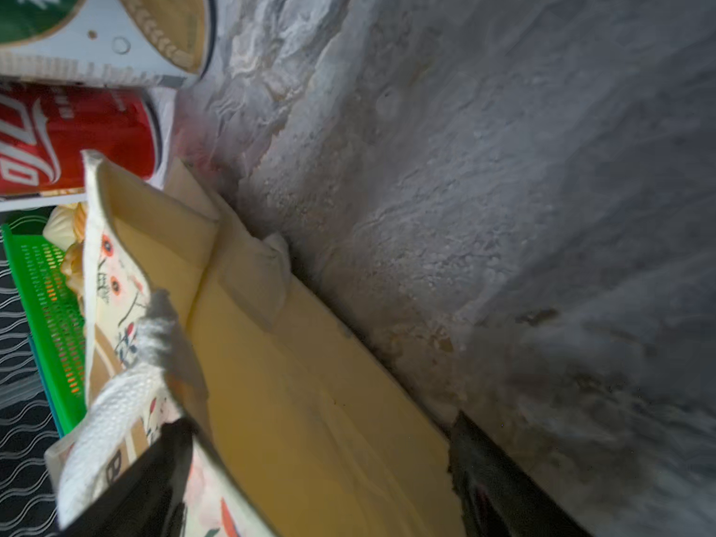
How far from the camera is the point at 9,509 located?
63.0 cm

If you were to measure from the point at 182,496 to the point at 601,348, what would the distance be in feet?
0.394

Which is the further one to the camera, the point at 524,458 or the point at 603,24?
the point at 524,458

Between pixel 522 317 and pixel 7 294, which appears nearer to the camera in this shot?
pixel 522 317

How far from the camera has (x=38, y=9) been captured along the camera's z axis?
102 mm

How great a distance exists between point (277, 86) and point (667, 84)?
131 millimetres

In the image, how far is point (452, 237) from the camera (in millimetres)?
111

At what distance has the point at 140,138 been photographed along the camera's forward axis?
0.216 meters

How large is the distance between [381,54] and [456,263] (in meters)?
0.073

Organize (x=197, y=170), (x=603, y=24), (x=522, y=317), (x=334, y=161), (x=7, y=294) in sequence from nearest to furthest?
(x=603, y=24) < (x=522, y=317) < (x=334, y=161) < (x=197, y=170) < (x=7, y=294)

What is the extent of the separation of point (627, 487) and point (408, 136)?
0.379 ft

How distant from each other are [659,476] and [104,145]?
12.02 inches

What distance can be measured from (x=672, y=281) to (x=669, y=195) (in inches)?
0.74

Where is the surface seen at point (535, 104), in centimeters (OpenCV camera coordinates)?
(4.6, -4.1, 8.8)

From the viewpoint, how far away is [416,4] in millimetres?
98

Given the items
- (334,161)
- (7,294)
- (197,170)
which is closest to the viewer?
(334,161)

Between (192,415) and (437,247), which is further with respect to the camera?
(437,247)

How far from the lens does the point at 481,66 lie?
0.304 ft

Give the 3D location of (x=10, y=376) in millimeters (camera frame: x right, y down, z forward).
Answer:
(-860, 252, 697)

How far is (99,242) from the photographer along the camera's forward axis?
11.7 cm

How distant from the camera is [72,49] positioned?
0.118 meters

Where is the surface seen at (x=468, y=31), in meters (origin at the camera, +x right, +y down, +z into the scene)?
(0.031, -0.064, 0.092)

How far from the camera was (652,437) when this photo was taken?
0.094m
